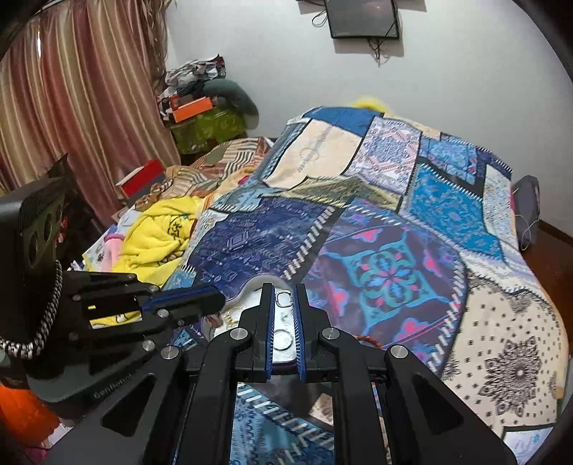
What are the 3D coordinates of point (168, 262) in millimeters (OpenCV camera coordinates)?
(-259, 59, 470)

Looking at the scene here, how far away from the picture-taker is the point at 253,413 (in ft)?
0.50

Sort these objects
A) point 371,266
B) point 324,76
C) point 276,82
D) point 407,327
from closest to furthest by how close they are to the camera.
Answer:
point 407,327, point 371,266, point 324,76, point 276,82

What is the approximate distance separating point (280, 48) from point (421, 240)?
1537 millimetres

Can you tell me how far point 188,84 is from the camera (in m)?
1.22

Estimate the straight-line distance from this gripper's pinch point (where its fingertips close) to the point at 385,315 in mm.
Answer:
144

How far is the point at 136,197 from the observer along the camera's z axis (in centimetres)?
97.6

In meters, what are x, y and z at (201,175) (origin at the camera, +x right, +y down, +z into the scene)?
(-0.349, -0.278, 0.929)

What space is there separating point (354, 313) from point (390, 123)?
2.070ft

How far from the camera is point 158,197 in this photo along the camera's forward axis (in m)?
0.82

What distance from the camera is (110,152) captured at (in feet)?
4.17

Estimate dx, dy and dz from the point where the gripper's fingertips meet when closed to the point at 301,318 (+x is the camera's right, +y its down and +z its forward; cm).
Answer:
(0.8, -0.2, -4.1)

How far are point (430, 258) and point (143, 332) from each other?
0.30 m

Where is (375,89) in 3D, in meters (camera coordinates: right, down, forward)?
(0.582, -0.884, 1.022)

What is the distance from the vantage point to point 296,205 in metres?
0.33

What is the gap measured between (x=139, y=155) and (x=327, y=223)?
180.8 cm

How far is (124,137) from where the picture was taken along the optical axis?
132.8 centimetres

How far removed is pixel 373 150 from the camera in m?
0.55

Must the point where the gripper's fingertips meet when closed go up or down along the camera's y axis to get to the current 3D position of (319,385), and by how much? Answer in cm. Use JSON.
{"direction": "down", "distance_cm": 10.6}

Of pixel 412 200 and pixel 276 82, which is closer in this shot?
pixel 412 200

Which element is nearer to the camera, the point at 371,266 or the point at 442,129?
the point at 371,266

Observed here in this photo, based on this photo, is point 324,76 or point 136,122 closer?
point 324,76

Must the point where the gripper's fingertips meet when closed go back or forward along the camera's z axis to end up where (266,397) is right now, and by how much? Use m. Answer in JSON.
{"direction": "forward", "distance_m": 0.037}

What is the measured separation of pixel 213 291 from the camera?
0.15 metres

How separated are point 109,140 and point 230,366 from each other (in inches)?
76.35

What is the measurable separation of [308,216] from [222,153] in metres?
0.95

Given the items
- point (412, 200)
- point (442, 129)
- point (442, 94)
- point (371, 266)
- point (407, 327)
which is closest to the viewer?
point (407, 327)
